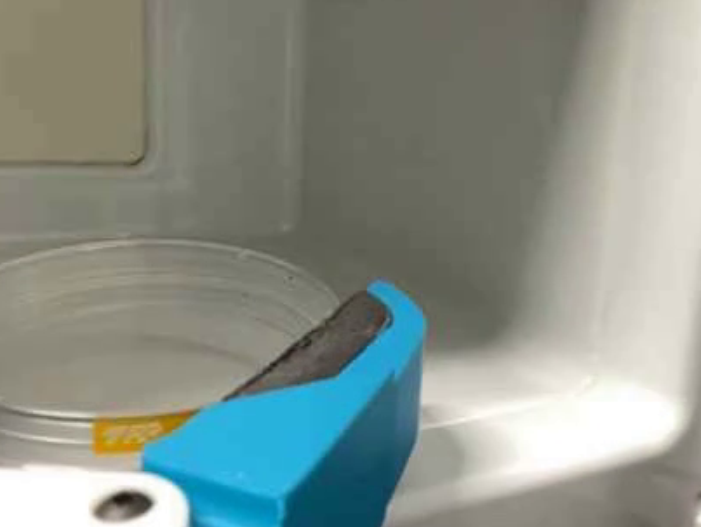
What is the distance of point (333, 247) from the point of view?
39.9 cm

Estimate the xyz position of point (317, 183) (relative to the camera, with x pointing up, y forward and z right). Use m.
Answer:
(0.042, 0.409, -0.017)

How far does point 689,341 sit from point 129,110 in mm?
287

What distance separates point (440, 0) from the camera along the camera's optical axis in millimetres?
295

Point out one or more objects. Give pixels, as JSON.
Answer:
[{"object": "dish", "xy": [127, 341]}]

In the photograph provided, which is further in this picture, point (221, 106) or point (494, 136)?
point (221, 106)

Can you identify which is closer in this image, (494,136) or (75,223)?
(494,136)

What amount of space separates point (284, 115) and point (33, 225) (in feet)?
0.446

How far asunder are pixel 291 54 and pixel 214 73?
0.135 feet

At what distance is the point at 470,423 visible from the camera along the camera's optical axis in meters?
0.203

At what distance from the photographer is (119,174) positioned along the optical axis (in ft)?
1.295

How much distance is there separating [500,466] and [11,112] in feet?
0.957

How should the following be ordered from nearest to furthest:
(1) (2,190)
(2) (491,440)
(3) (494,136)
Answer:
(2) (491,440) → (3) (494,136) → (1) (2,190)

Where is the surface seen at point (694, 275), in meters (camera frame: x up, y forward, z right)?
(-0.003, 0.195, 0.086)

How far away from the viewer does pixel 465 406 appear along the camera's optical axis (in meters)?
0.216

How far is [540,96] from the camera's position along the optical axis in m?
0.245

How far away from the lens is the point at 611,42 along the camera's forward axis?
0.215 metres

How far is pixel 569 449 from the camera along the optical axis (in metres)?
0.193
